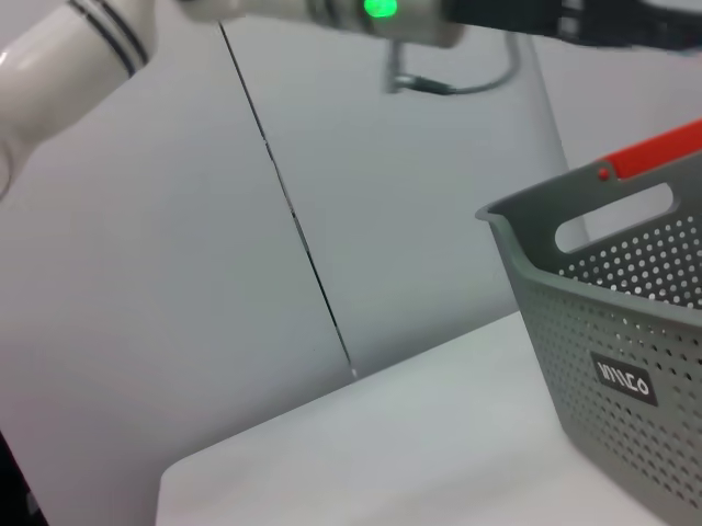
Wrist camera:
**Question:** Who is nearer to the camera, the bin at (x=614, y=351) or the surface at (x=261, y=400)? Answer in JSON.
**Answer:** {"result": "bin at (x=614, y=351)"}

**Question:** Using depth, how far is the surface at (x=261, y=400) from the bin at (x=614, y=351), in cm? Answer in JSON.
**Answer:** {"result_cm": 54.4}

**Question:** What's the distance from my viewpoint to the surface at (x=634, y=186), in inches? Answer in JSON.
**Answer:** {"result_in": 21.8}

